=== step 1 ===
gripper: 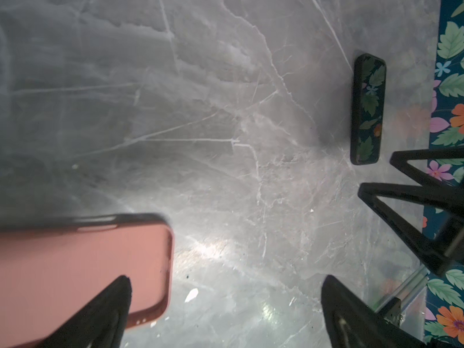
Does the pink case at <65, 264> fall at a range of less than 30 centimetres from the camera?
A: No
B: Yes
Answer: B
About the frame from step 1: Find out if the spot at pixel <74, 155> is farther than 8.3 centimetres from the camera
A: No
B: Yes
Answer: B
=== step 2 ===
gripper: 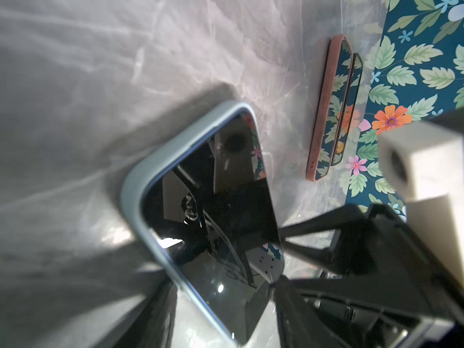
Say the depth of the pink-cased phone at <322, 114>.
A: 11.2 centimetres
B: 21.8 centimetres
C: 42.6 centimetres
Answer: B
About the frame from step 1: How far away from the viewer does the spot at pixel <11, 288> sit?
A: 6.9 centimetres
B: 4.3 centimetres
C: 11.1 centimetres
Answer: C
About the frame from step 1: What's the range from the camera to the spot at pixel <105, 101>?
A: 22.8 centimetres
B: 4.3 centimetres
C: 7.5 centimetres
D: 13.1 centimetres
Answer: D
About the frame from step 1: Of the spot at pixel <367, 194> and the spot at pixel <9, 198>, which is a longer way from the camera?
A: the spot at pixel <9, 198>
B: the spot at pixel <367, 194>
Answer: B
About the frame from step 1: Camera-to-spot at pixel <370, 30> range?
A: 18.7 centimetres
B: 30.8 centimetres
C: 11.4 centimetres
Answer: B
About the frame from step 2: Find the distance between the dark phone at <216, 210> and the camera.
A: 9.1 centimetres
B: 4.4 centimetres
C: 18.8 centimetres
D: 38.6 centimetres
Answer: A
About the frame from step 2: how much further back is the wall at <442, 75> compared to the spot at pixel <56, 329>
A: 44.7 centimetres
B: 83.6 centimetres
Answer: A
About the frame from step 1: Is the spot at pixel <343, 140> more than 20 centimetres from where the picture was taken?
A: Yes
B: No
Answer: A
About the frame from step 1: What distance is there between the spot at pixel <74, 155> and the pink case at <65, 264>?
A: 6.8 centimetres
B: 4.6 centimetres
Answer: A
